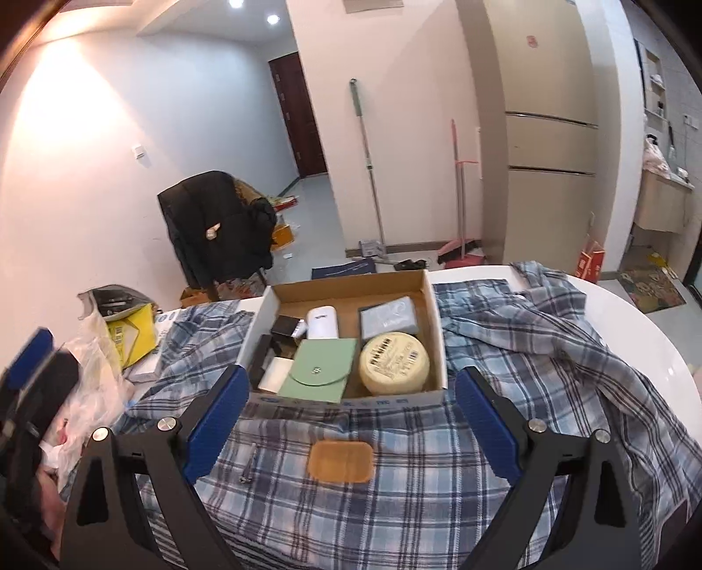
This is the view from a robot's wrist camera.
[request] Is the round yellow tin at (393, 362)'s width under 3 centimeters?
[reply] No
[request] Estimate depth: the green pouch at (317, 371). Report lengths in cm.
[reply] Around 28.1 centimeters
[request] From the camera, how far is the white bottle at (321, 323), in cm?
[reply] Around 36.3 centimeters
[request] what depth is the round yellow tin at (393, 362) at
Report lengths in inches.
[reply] Around 10.2 inches
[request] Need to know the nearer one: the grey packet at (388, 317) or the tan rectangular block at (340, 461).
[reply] The tan rectangular block
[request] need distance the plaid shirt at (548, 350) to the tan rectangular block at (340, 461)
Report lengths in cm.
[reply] Around 26.0 centimeters
